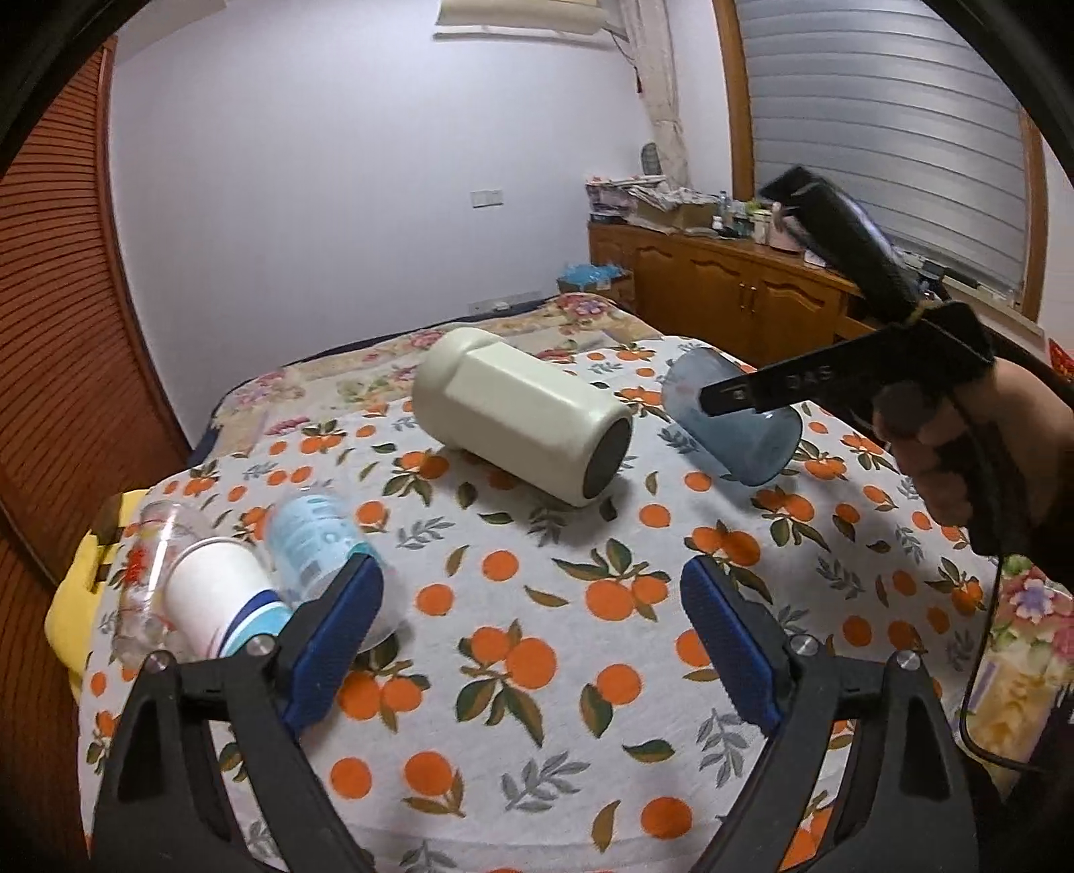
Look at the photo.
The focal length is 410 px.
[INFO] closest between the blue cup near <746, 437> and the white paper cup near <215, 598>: white paper cup
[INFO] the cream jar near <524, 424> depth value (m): 0.235
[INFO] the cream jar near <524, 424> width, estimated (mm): 73
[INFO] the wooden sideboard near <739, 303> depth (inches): 54.7
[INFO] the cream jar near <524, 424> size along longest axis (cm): 14.9
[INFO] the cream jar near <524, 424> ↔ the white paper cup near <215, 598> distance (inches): 7.4
